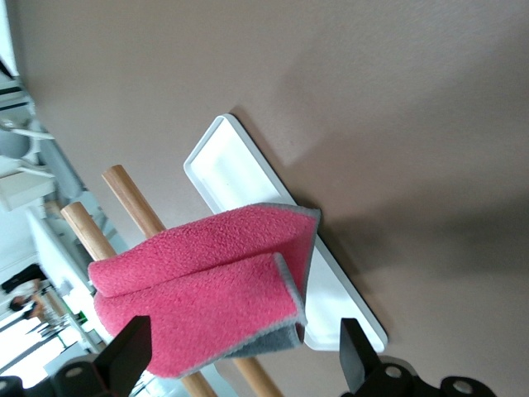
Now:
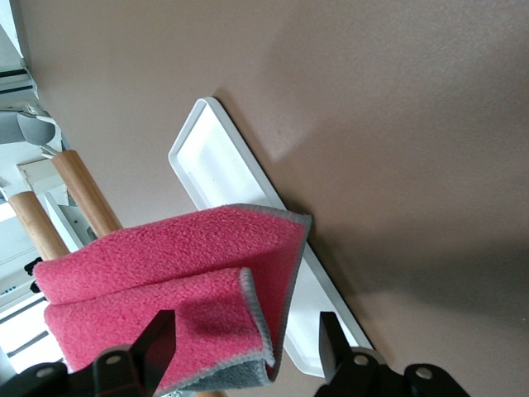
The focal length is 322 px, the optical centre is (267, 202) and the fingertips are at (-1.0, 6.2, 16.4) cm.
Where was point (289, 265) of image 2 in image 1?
[305, 252]
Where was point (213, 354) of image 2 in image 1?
[255, 323]
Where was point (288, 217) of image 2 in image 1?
[302, 211]
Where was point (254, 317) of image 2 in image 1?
[289, 289]
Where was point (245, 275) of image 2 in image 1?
[279, 257]
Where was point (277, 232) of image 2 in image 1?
[295, 225]
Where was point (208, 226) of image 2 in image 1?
[240, 222]
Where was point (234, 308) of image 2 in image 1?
[272, 283]
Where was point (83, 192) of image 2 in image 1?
[132, 199]
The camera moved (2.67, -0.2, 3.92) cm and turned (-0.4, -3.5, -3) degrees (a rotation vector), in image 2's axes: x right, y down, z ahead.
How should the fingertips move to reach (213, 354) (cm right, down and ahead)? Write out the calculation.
Same point in image 1: (255, 323)
Lens distortion: small
Without the rotation = (255, 323) rotated by (0.4, 3.5, 3) degrees = (268, 320)
Shift in x = 268 − 213 = 55 px
Pixels from centre = 268 − 267 = 1 px
Depth = (focal length × move right − pixels from centre × move ahead) / shift = (322 × 2.67 − 1 × 3.92) / 55 = (859.74 − 3.92) / 55 = 855.82 / 55 = 15.6 cm
Right of the camera = (x − centre x) × depth / focal length = (213 − 267) × 15.6 / 322 = -2.6 cm
Down from the camera = (y − centre y) × depth / focal length = (354 − 202) × 15.6 / 322 = 7.4 cm
Offset = (right, down, depth) − fingertips = (-2.6, 7.4, 15.6) − (-1.0, 6.2, 16.4) = (-1.6, 1.2, -0.8) cm
Would the fingertips close on that exact spot? maybe
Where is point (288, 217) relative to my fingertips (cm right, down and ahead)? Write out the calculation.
Same point in image 1: (302, 211)
Lens distortion: small
Without the rotation = (302, 211) rotated by (0.4, 3.5, 3) degrees = (322, 211)
Shift in x = 322 − 288 = 34 px
Pixels from centre = 322 − 267 = 55 px
Depth = (focal length × move right − pixels from centre × move ahead) / shift = (322 × 2.67 − 55 × 3.92) / 34 = (859.74 − 215.6) / 34 = 644.14 / 34 = 18.9 cm
Right of the camera = (x − centre x) × depth / focal length = (288 − 267) × 18.9 / 322 = 1.2 cm
Down from the camera = (y − centre y) × depth / focal length = (217 − 202) × 18.9 / 322 = 0.9 cm
Offset = (right, down, depth) − fingertips = (1.2, 0.9, 18.9) − (-1.0, 6.2, 16.4) = (2.2, -5.3, 2.5) cm
Would the fingertips close on that exact spot? no
